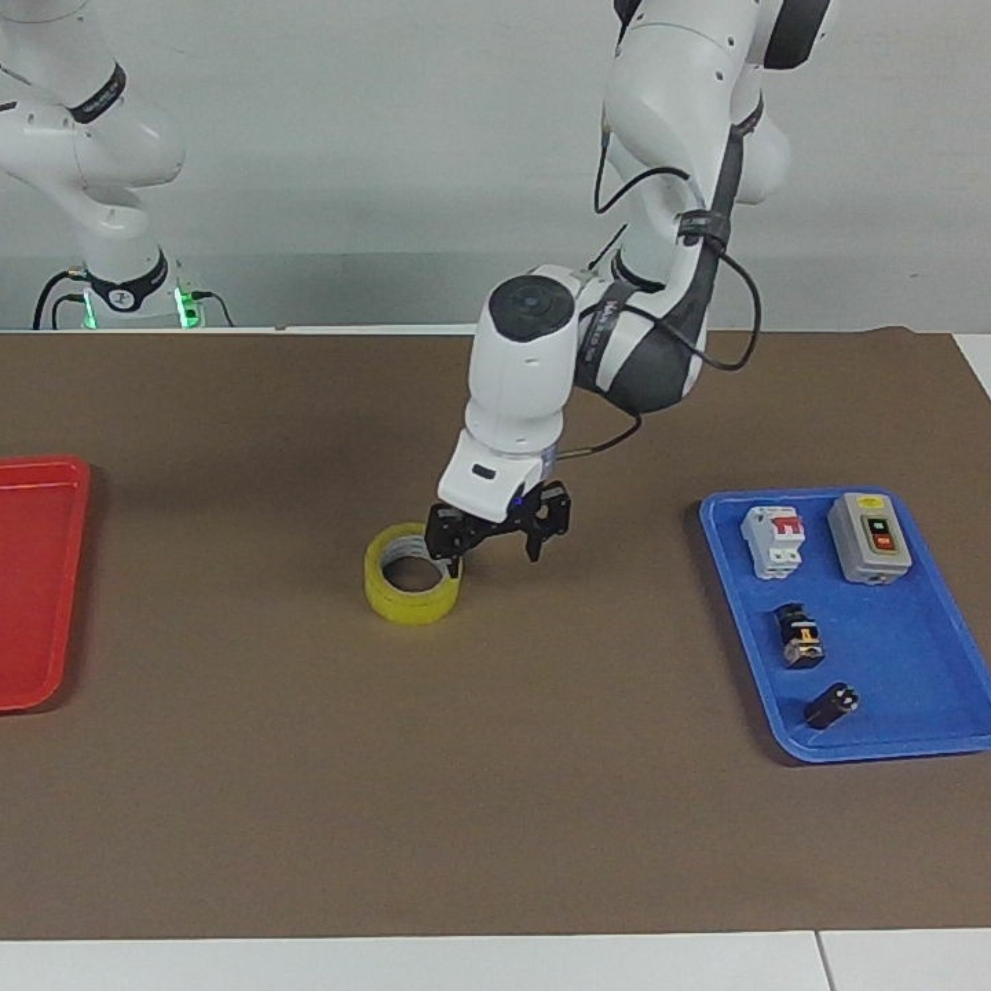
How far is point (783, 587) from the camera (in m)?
1.00
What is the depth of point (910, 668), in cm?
94.8
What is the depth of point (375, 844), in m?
0.83
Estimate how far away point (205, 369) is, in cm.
119.9
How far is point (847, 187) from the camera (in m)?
1.81
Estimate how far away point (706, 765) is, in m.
0.88
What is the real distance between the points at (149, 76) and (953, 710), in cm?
158.9
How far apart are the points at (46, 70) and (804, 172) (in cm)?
150.5
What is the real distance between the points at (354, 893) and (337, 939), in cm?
4.1
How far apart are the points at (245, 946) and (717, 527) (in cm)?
69.6
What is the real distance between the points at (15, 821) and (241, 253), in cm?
136.4
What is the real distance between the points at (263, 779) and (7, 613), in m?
0.36
